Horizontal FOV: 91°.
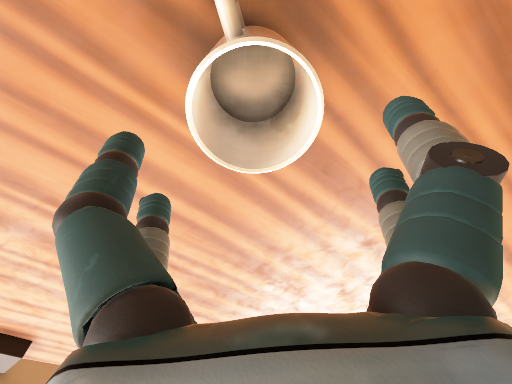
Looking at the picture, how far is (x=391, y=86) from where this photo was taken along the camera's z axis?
24.2 cm

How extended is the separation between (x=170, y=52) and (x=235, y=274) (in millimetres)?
339

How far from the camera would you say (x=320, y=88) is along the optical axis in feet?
0.50

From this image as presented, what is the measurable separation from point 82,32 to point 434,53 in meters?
0.31

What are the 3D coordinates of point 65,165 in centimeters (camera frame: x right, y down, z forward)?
(-21.9, -3.0, 28.7)

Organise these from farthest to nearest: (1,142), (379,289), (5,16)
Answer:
1. (1,142)
2. (5,16)
3. (379,289)

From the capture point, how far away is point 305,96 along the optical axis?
194 millimetres

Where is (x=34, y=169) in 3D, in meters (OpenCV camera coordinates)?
(-0.256, -0.026, 0.289)

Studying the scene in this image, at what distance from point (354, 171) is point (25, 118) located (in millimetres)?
359

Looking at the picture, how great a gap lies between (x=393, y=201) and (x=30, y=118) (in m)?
0.33

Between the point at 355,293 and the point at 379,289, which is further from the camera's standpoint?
the point at 355,293

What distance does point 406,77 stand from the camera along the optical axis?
0.777 feet

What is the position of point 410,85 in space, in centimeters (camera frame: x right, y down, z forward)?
(14.9, -10.3, 24.2)

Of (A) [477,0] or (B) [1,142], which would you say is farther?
(B) [1,142]

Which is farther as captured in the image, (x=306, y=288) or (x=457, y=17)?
(x=306, y=288)

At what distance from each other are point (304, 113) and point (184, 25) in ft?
0.41

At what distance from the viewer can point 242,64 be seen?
0.22m

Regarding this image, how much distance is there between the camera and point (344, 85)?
0.24 metres

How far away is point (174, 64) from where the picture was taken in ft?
0.74

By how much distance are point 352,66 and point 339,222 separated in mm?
205

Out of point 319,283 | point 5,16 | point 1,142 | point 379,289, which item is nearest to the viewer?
point 379,289

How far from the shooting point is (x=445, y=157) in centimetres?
6.8

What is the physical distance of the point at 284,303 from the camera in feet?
1.62
